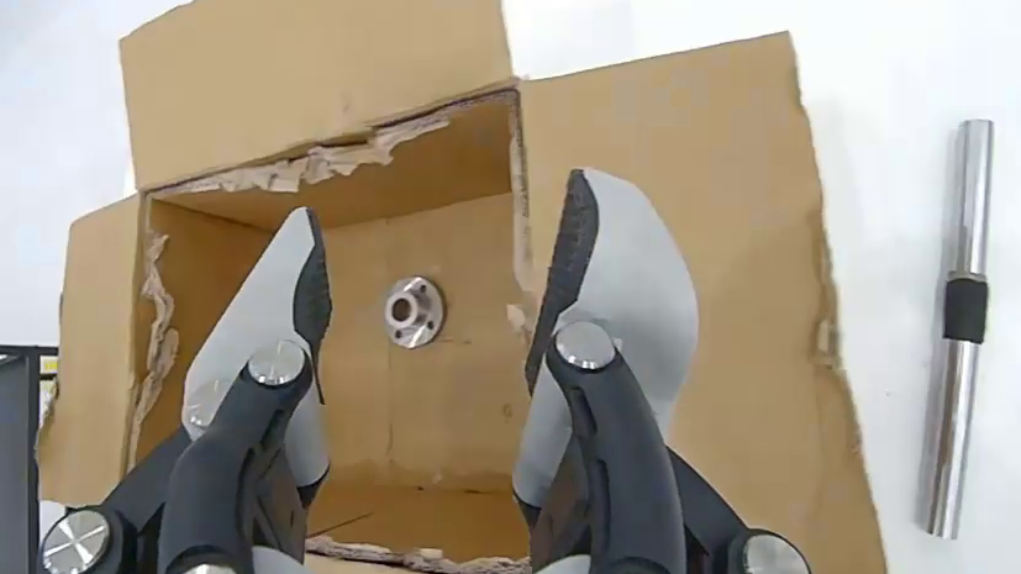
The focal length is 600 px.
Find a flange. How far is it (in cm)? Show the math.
Pixel: (410, 307)
Edges: (406, 278), (423, 346)
Size in the image = sqrt((423 - 406)^2 + (346 - 278)^2) = 70 px
Actual size ≈ 5.5 cm
Depth = focal length * actual size / size in the image = 600 * 5.5 / 70 = 47.1 cm
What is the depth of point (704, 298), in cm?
23.7
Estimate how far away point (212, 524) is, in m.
0.065
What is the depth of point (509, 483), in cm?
41.3
